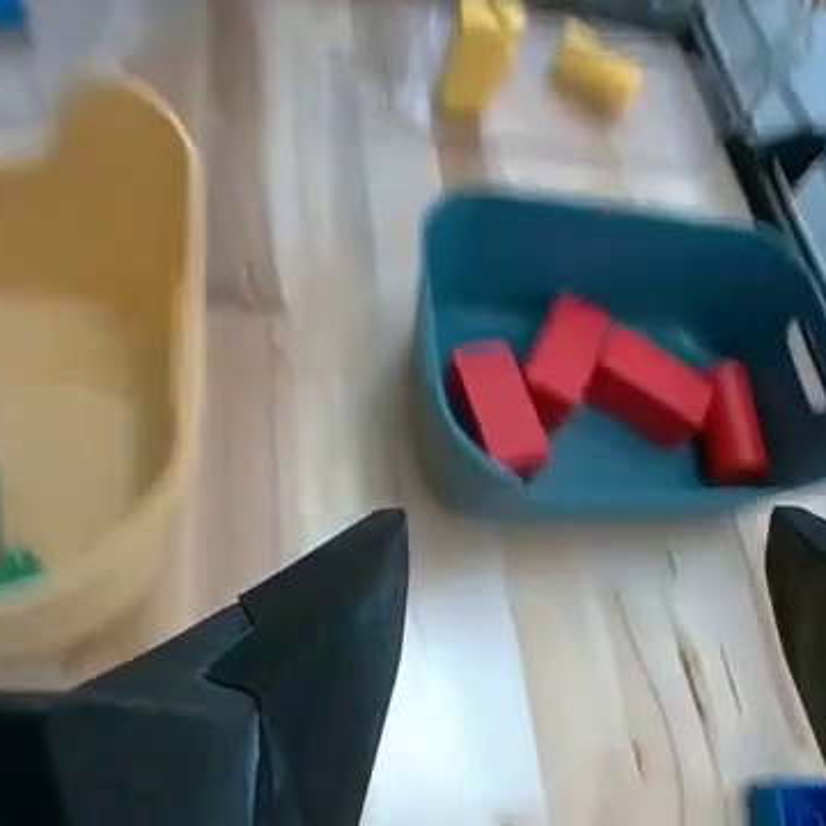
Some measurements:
Query: If I want the fingers aimed exactly at the yellow tray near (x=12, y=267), how do I shift them without going forward? Reply in plain English.
Result: In its own frame, the gripper should go toward the yellow tray by 218 mm to the left and 7 mm up.
Query: What forward distance along the approach axis separates the fingertips from the yellow tray? Reply in plain English.
Result: Along where the gripper points, the separation between its tips and the yellow tray is 214 mm.
